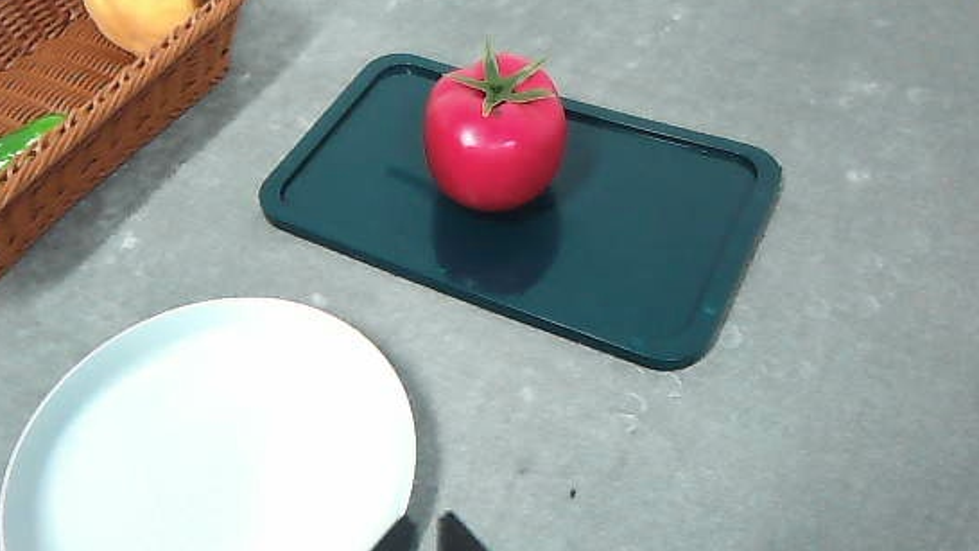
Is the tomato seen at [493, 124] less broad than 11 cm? Yes
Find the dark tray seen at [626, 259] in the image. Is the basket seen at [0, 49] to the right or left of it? Left
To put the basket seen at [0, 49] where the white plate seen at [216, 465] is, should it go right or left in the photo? Right
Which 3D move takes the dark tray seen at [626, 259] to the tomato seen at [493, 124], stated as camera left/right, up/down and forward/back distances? Left by 7.3 cm, then up by 6.5 cm, then back by 2.5 cm
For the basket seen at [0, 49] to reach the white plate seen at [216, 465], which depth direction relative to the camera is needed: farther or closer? Closer
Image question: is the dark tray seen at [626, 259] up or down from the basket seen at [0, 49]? Down
